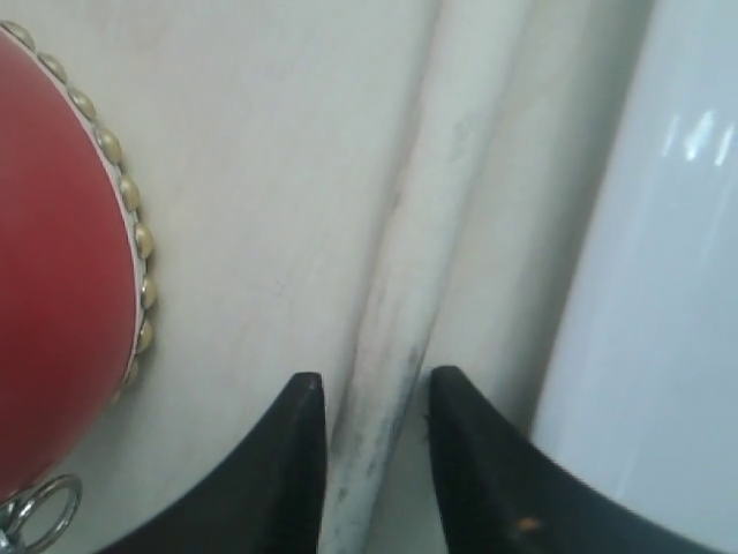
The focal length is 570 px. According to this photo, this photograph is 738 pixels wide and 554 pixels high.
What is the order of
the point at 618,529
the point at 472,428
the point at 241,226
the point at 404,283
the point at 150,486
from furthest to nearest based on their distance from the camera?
the point at 150,486 > the point at 241,226 > the point at 404,283 > the point at 472,428 > the point at 618,529

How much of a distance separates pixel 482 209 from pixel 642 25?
3.9 cm

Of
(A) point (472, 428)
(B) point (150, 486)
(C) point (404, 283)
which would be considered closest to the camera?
(A) point (472, 428)

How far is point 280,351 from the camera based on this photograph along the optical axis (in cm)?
13.8

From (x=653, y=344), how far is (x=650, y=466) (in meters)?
0.025

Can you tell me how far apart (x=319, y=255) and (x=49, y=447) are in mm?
66

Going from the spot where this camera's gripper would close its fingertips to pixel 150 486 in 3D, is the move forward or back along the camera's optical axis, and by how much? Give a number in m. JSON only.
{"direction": "forward", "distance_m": 0.054}

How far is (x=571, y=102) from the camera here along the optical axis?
0.324ft

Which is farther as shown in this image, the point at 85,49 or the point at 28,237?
the point at 85,49

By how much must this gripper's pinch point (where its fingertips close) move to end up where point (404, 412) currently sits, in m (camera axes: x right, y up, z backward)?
(0.006, 0.000, -0.002)

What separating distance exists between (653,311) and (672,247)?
12 mm

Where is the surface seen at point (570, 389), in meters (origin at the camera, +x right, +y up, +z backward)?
(0.039, -0.025, -0.109)

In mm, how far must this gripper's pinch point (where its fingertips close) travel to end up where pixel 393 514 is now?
29

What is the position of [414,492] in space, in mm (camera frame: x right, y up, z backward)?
(11, -54, -130)

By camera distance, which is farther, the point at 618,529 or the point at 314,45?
the point at 314,45

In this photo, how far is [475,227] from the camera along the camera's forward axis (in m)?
0.109

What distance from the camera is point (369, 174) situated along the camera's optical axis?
0.116m

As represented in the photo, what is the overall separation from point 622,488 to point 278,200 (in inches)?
3.63

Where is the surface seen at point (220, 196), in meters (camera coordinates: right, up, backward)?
(-0.035, 0.014, -0.135)

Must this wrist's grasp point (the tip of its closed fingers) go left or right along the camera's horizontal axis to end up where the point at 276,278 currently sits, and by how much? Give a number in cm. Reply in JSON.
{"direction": "left", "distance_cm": 2.3}

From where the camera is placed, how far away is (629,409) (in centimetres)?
10.7

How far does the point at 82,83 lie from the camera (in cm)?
14.0

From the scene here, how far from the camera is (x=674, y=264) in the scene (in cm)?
9.7

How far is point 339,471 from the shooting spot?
0.134 metres

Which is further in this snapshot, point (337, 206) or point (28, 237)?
point (337, 206)

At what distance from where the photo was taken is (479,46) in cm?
9.6

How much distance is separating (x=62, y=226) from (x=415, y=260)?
66 millimetres
